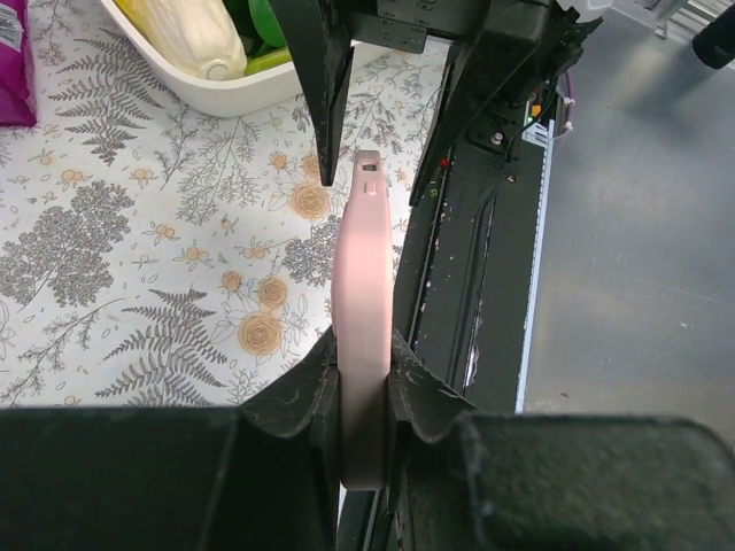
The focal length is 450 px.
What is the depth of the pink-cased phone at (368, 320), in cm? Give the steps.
Physical size ≈ 1.4 cm
Opposite edges: (332, 320), (392, 320)
Apparent size = 392 - 332 = 60 px
Distance from the camera = focal length × physical size / apparent size = 450 × 1.4 / 60 = 10.5 cm
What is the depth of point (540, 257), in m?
0.52
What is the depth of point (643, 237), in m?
0.58
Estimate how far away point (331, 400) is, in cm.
8.7
